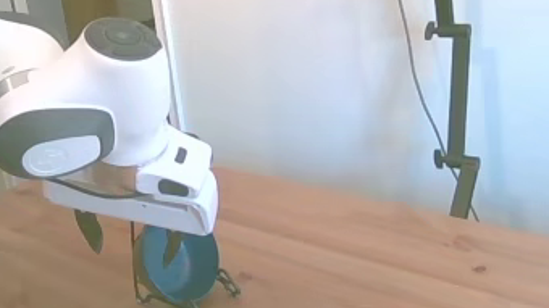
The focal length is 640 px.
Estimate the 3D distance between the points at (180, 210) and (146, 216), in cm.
4.5
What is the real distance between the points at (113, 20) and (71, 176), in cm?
20.2
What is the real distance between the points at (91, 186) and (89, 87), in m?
0.18
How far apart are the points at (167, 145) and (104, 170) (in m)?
0.07
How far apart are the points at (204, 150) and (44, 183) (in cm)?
18.7
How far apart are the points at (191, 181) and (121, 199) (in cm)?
9.9
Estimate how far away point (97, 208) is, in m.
0.72
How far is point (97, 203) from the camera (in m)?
0.71
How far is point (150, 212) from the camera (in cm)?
69.9
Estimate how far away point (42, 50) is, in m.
0.60
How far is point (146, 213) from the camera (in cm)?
70.3
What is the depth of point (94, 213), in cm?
73.7
